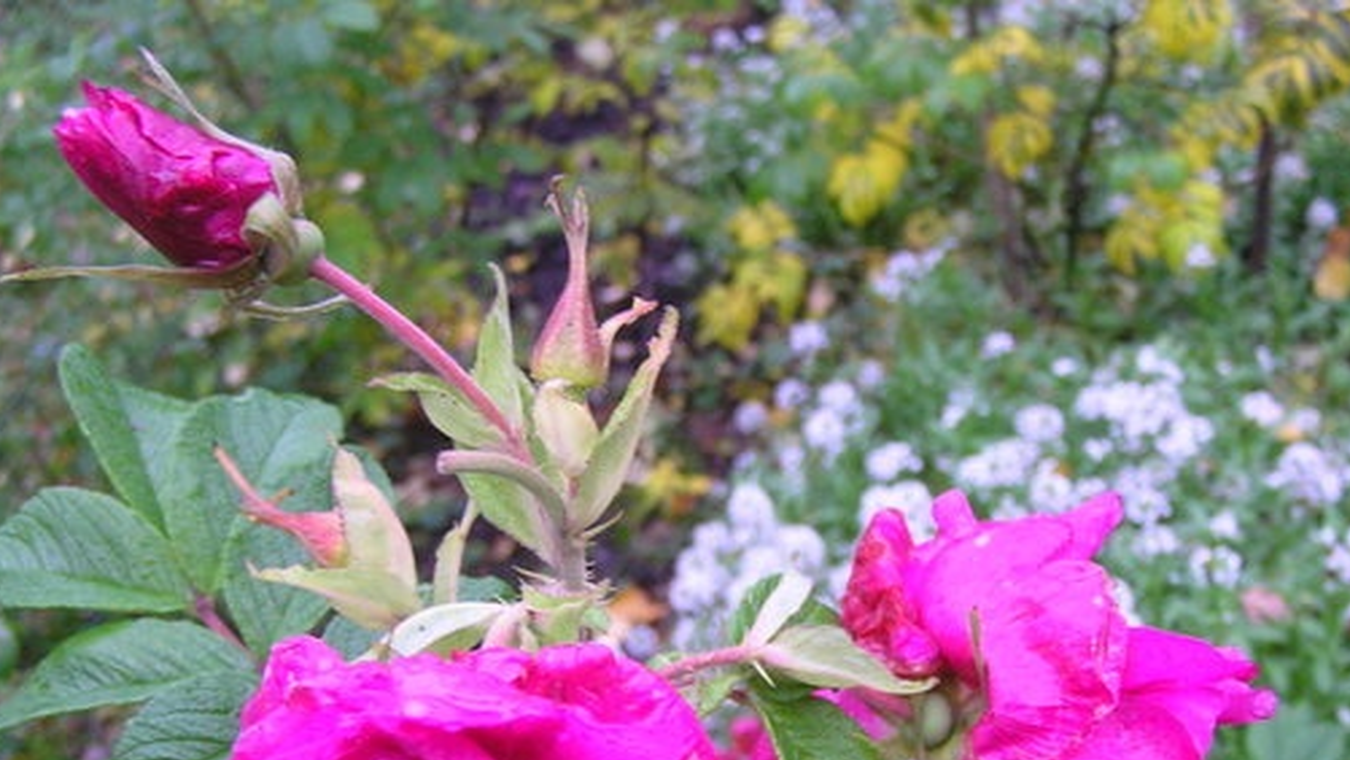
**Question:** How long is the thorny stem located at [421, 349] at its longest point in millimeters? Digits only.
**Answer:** 37

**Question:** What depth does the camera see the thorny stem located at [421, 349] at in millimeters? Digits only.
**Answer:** 307

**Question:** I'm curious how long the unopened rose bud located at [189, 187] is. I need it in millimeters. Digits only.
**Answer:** 37

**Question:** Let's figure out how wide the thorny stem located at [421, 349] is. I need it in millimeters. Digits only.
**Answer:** 3

